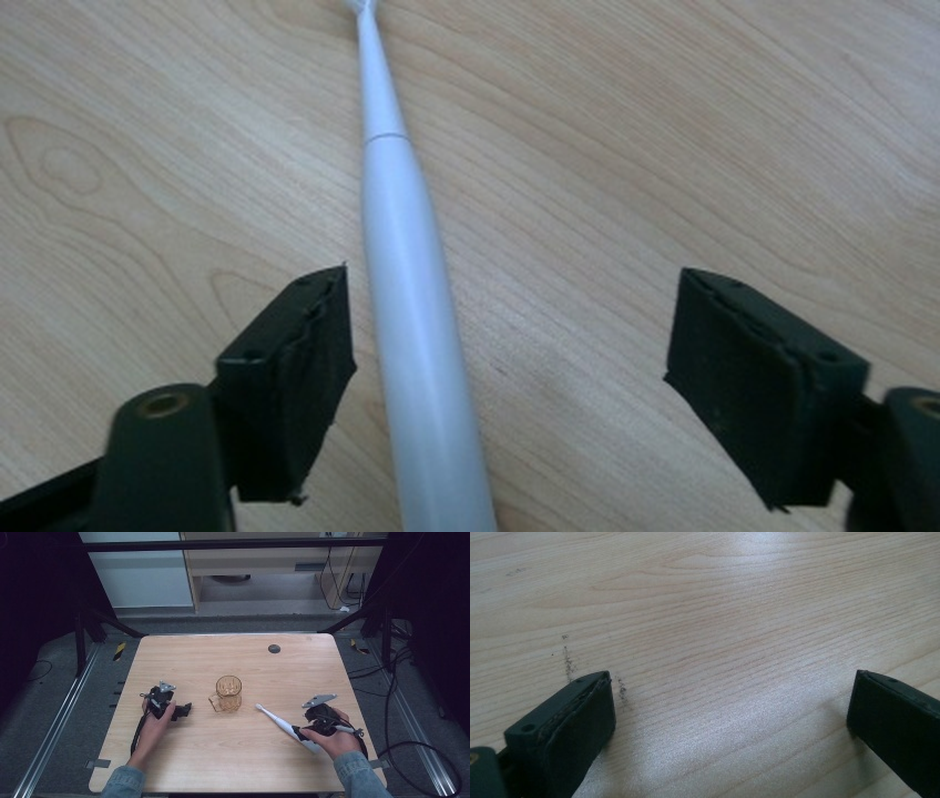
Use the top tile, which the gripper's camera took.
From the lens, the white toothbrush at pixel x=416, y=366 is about 14 cm away.
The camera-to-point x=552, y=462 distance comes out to 15 cm.
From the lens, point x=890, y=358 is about 17 cm away.
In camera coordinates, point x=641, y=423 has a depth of 16 cm.
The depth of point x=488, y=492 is 14 cm.
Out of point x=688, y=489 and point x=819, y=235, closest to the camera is point x=688, y=489.
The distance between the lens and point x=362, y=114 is 17 cm.
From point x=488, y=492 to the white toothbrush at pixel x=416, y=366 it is 4 cm.
